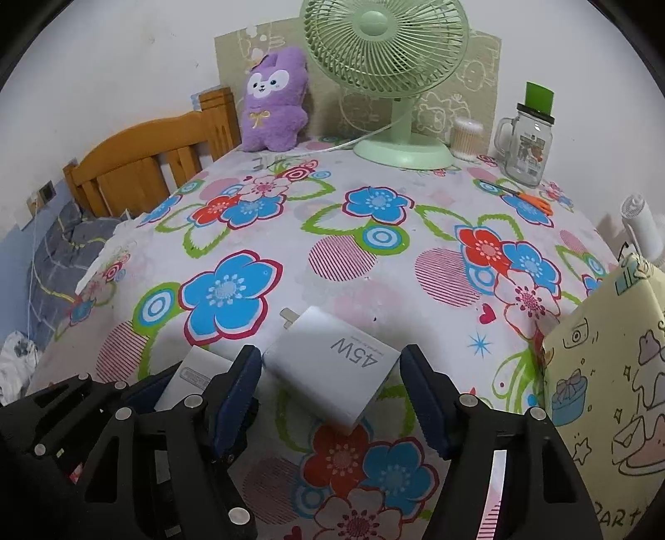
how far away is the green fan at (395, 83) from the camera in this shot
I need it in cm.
23.9 cm
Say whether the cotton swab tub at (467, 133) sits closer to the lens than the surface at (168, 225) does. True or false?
false
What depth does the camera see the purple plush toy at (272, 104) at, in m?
0.359 m
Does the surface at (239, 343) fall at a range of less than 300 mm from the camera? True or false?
true
